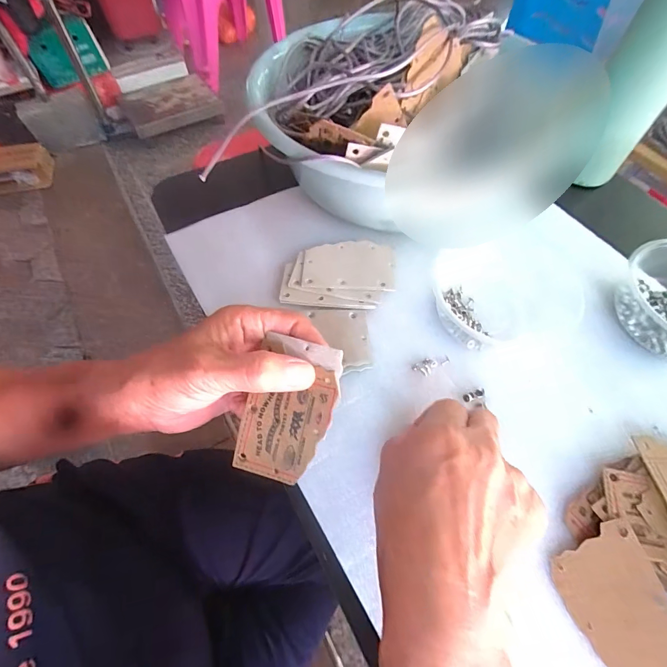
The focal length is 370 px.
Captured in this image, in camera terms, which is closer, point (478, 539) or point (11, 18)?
point (478, 539)

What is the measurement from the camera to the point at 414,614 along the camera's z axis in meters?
0.150

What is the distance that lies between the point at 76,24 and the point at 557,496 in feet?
7.439

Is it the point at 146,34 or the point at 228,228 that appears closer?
the point at 228,228

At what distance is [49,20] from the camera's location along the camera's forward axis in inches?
56.33

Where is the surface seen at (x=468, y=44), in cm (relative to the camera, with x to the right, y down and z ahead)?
(13.1, -28.0, 35.5)

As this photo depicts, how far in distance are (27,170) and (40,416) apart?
6.055 ft

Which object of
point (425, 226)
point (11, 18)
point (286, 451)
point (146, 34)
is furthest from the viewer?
point (146, 34)

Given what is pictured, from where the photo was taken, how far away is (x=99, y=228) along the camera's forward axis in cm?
147.8

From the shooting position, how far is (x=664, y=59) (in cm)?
32.9

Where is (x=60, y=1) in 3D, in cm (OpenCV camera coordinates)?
(-116.7, -141.8, 156.7)

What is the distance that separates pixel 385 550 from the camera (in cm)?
17.5

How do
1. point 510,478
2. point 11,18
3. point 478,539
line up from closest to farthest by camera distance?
point 478,539 → point 510,478 → point 11,18

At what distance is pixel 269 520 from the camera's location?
1.256ft

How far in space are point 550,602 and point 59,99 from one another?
7.417 feet

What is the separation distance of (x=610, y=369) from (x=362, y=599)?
0.258 meters

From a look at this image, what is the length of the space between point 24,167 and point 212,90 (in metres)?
0.875

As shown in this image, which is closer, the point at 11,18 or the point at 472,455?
the point at 472,455

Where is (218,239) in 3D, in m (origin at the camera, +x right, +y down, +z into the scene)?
(-0.115, -0.094, 0.367)

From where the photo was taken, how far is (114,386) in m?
0.219

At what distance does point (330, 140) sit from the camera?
0.946 feet

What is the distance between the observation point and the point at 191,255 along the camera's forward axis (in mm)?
356

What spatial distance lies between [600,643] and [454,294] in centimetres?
24.7
